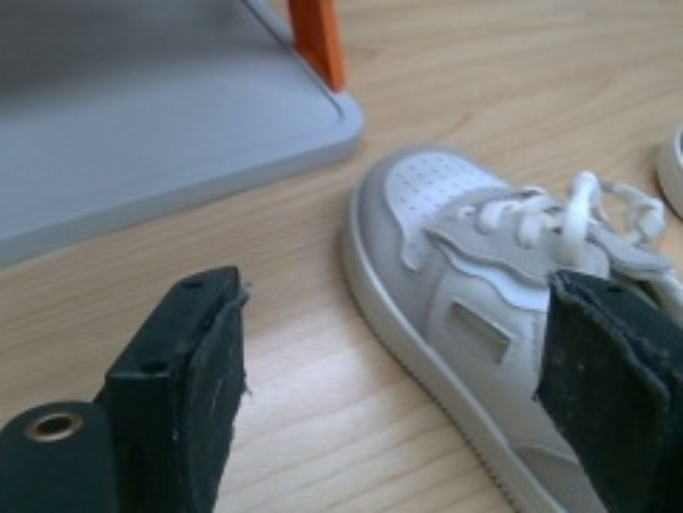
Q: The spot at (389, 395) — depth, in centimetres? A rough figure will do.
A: Approximately 21 centimetres.
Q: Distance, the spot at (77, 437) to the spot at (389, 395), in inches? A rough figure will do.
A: Approximately 6 inches.
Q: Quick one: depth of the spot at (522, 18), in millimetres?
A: Approximately 399 millimetres.
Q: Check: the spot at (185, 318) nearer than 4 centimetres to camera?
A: No.
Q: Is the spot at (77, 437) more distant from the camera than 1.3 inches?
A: Yes.
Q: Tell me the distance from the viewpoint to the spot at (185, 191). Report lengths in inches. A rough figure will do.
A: Approximately 10 inches.
